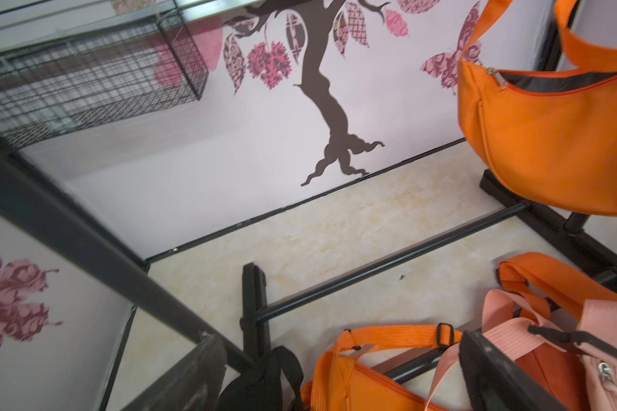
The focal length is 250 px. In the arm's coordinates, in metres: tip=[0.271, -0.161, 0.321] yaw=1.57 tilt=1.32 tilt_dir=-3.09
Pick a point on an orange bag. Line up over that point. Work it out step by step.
Orange bag: pixel (579, 136)
Spot straight below the gripper: below the picture
Gap right in the picture ≈ 0.256 m
Gap up in the picture ≈ 0.213 m
Picture right, in the arm's axes = (cos(yaw), sin(yaw)) = (cos(1.57), sin(1.57)) = (0.001, 1.000)
Picture up, in the arm's axes = (-sin(yaw), cos(yaw)) = (-1.000, 0.001)
Move = gap right × picture right + gap up × picture up = 0.256 × (0.001, 1.000) + 0.213 × (-1.000, 0.001) = (-0.213, 0.256) m
Goal = tip + move = (0.271, -0.161) + (-0.213, 0.256) = (0.058, 0.095) m
Distance to move = √((-0.213)² + 0.256²) = 0.333 m
Lined up before moving (within 0.02 m)? 0.333 ≥ 0.02, so no
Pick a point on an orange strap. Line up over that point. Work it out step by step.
Orange strap: pixel (565, 285)
Spot straight below the gripper: below the picture
Gap right in the picture ≈ 0.273 m
Gap up in the picture ≈ 0.155 m
Picture right, in the arm's axes = (cos(yaw), sin(yaw)) = (cos(1.57), sin(1.57)) = (0.001, 1.000)
Picture up, in the arm's axes = (-sin(yaw), cos(yaw)) = (-1.000, 0.001)
Move = gap right × picture right + gap up × picture up = 0.273 × (0.001, 1.000) + 0.155 × (-1.000, 0.001) = (-0.155, 0.273) m
Goal = tip + move = (0.271, -0.161) + (-0.155, 0.273) = (0.116, 0.112) m
Distance to move = √((-0.155)² + 0.273²) = 0.314 m
Lined up before moving (within 0.02 m)? 0.314 ≥ 0.02, so no
